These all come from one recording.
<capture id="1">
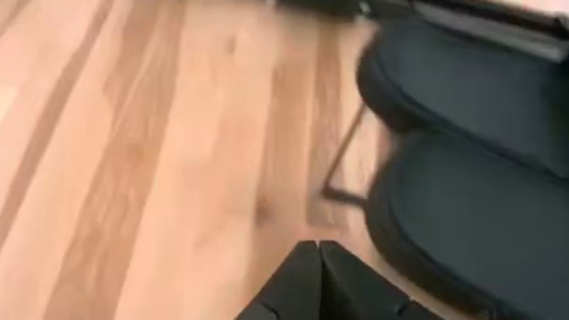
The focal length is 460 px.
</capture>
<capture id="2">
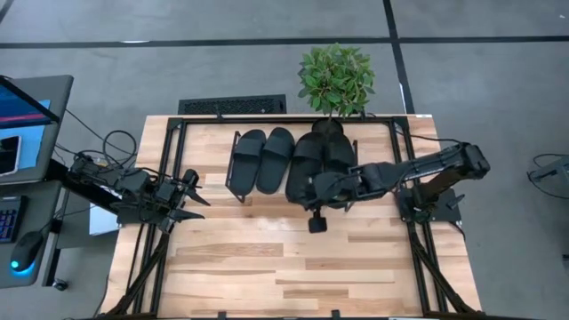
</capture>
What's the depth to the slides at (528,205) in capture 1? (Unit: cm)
Judging by eye, the slides at (528,205) in capture 1 is 22.1 cm from the camera.
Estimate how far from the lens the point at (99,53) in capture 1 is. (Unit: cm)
The distance from the camera to the point at (99,53) in capture 1 is 43.9 cm.
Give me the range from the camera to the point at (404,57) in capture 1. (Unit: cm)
The depth at the point at (404,57) in capture 1 is 25.5 cm.
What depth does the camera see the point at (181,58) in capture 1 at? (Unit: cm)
The point at (181,58) in capture 1 has a depth from the camera of 45.8 cm.
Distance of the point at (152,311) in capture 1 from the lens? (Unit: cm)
From where the picture was taken, the point at (152,311) in capture 1 is about 32.0 cm away.
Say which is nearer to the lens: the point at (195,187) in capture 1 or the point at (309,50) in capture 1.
Of the point at (195,187) in capture 1 and the point at (309,50) in capture 1, the camera is closer to the point at (195,187) in capture 1.
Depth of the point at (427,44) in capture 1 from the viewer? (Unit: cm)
Judging by eye, the point at (427,44) in capture 1 is 26.5 cm from the camera.
